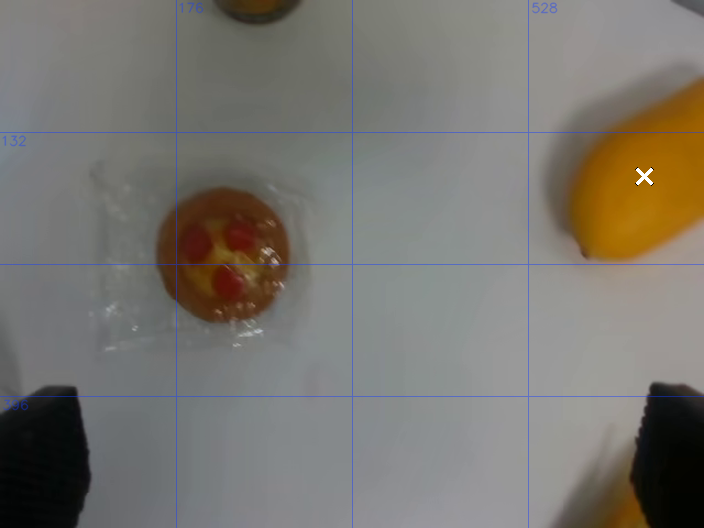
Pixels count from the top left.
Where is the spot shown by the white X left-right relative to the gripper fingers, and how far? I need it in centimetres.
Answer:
Approximately 13.7cm right.
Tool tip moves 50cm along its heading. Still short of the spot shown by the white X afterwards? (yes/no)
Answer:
no
